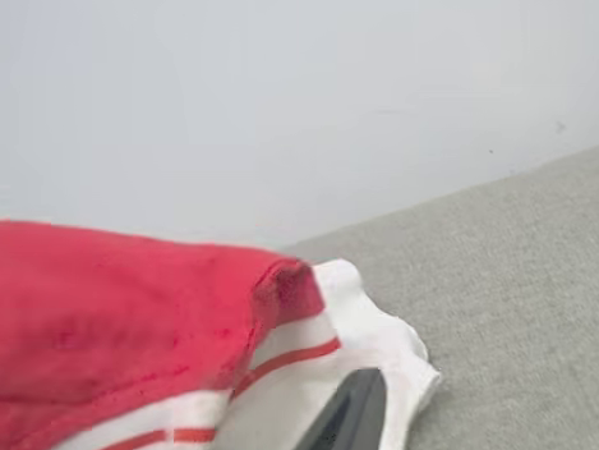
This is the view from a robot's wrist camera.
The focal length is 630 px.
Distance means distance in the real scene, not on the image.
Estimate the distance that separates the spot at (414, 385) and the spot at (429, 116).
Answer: about 35.5 cm
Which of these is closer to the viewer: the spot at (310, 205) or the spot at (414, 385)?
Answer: the spot at (414, 385)
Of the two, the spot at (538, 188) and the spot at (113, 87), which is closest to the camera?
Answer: the spot at (538, 188)
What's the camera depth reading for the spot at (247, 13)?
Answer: about 50.3 cm
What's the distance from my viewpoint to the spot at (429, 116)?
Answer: about 51.9 cm
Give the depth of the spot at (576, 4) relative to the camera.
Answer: about 46.9 cm
